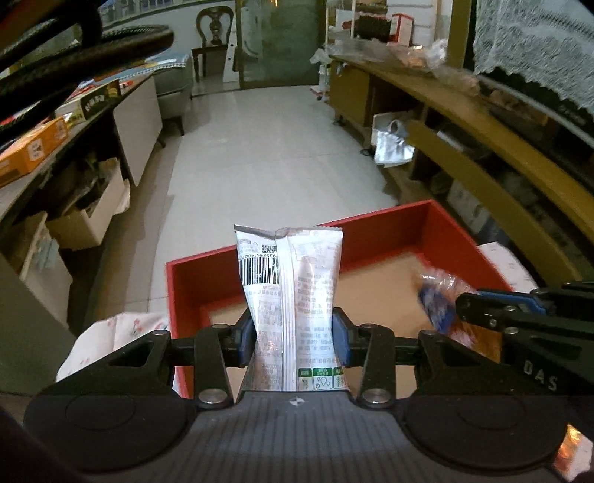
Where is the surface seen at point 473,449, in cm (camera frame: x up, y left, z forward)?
(-4.1, -3.6, 3.7)

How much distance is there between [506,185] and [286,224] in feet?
1.938

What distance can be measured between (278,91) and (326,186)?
4.918 ft

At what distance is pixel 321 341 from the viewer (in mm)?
125

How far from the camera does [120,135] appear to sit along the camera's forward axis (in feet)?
2.101

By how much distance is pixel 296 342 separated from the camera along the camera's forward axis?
12.3cm

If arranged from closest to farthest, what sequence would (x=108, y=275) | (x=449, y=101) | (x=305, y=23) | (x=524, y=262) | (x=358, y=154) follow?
1. (x=524, y=262)
2. (x=449, y=101)
3. (x=108, y=275)
4. (x=358, y=154)
5. (x=305, y=23)

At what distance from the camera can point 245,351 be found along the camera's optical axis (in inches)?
3.95

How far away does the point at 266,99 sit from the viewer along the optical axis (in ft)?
5.951

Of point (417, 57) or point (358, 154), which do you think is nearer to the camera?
point (417, 57)

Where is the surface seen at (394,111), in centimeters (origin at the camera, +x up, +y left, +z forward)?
(55.5, -39.8, 97.9)

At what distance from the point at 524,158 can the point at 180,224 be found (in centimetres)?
87.8

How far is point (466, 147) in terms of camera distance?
1.651 ft

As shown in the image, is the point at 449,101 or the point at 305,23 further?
the point at 305,23

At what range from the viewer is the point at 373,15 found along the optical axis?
0.952 m

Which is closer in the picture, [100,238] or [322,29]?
[100,238]

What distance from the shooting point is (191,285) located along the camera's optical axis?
0.245 metres

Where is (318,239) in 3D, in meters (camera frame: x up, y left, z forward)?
(0.005, -0.012, 0.146)

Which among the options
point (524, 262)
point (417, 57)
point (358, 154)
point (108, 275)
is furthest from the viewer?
point (358, 154)

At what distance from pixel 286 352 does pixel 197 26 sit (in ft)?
12.494

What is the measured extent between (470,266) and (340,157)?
960 millimetres

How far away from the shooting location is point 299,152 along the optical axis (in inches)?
45.49

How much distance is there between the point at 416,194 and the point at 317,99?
56.65 inches
